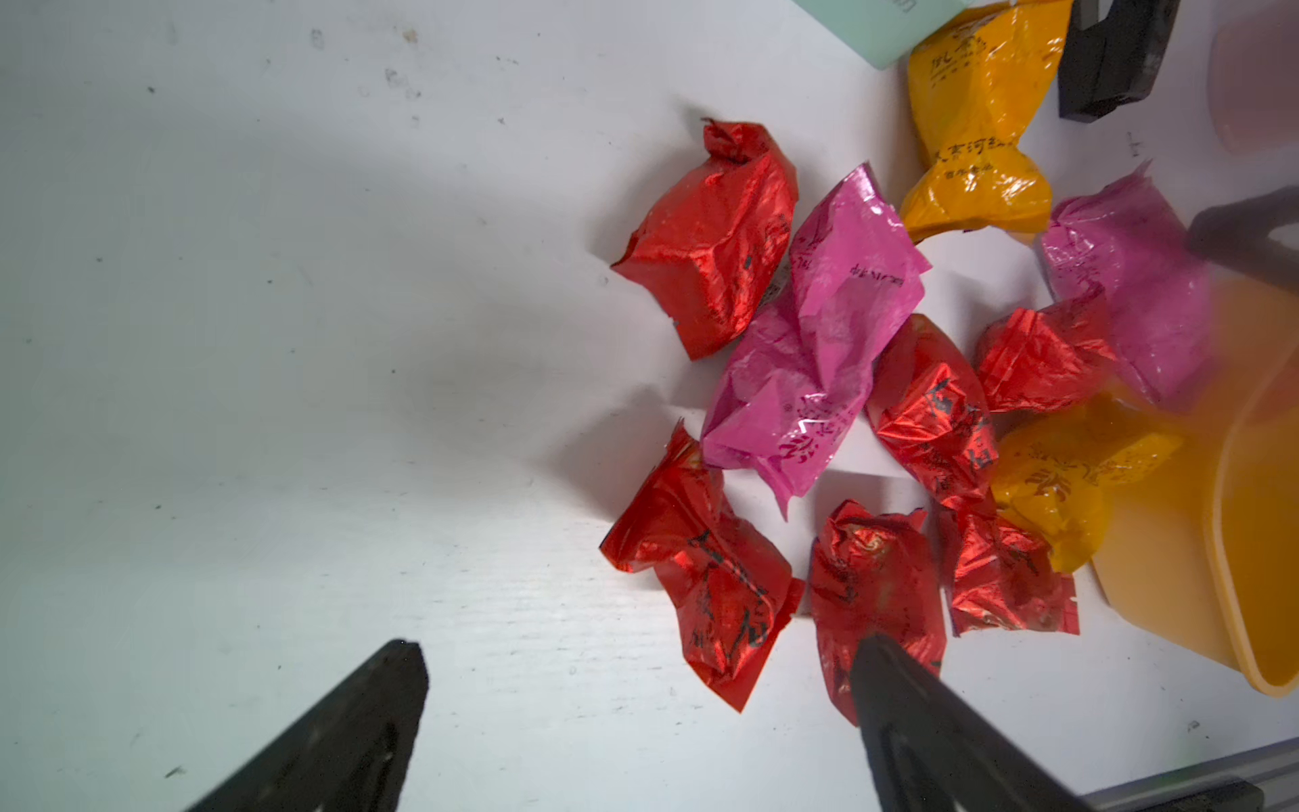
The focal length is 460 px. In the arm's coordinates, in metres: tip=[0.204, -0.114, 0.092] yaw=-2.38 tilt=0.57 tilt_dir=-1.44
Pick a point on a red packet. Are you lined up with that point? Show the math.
Red packet: at (702, 597)
Spot straight below the gripper: (568, 538)
Gap right in the picture ≈ 0.043 m
Gap up in the picture ≈ -0.016 m
Picture right, in the arm's axes = (cos(yaw), sin(yaw)) = (cos(-2.38), sin(-2.38)) = (-0.724, -0.690)
Picture up, in the arm's axes = (-sin(yaw), cos(yaw)) = (0.690, -0.724)
Move = gap right · picture right + gap up · picture up = 0.043 · (-0.724, -0.690) + (-0.016) · (0.690, -0.724) = (-0.042, -0.018) m
New position = tip + move = (0.204, -0.114) + (-0.042, -0.018) = (0.162, -0.132) m
Distance to move = √((-0.042)² + (-0.018)²) = 0.046 m
Lined up (within 0.02 m)? 0.046 ≥ 0.02, so no
